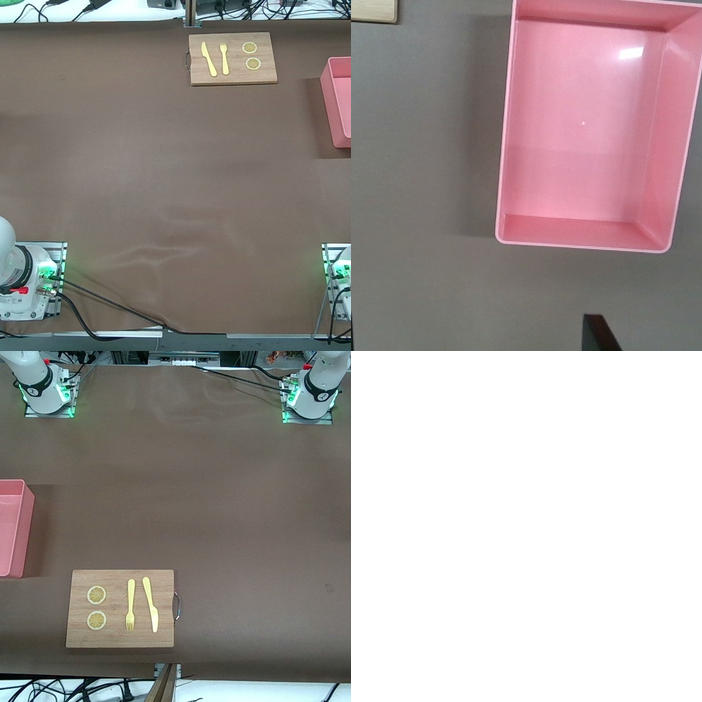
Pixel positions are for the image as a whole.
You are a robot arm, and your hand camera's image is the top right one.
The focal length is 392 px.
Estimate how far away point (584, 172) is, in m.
0.601
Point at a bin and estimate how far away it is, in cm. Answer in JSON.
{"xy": [681, 117], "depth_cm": 50.0}
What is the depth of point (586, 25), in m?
0.551
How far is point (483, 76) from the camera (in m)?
0.565
